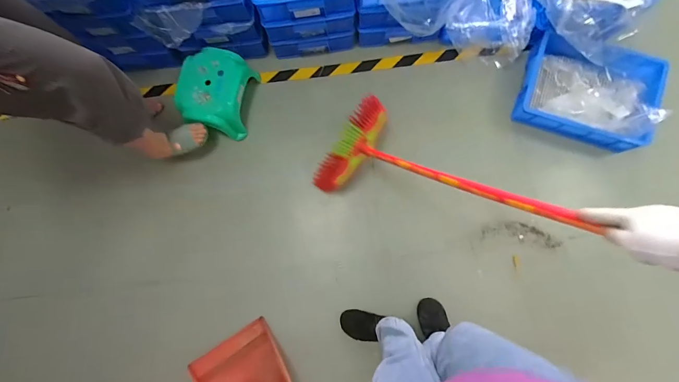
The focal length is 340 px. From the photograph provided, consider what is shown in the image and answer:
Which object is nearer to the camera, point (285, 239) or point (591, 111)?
point (591, 111)

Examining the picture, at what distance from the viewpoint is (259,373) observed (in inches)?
41.97

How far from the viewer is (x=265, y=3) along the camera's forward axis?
3.247ft

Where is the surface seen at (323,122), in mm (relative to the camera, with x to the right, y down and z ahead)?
(-71, -295, 1448)

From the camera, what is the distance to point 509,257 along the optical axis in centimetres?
113.9

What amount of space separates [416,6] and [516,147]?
635 mm

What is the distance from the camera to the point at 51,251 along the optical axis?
914 millimetres

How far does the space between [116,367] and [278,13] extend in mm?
1232

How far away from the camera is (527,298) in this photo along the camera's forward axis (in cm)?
110.1

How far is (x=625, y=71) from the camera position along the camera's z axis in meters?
1.16

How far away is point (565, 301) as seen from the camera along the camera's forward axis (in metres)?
1.07

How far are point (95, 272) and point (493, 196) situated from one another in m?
1.06

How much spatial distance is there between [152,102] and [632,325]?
1772 millimetres

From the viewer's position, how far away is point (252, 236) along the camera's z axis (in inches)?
62.08

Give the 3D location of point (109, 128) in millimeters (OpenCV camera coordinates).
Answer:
(-602, -165, 881)

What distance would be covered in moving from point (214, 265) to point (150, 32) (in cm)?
89.7

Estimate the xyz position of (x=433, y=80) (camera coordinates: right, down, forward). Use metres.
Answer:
(0.361, -0.427, 1.296)

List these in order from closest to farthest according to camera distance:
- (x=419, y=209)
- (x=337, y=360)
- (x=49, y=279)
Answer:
1. (x=49, y=279)
2. (x=337, y=360)
3. (x=419, y=209)

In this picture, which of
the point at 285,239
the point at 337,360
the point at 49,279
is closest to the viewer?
the point at 49,279

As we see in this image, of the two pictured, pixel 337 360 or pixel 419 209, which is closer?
pixel 337 360

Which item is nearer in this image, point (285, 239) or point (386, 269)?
point (386, 269)

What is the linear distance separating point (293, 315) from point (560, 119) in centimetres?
109.4

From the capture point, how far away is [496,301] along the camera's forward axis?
1114mm
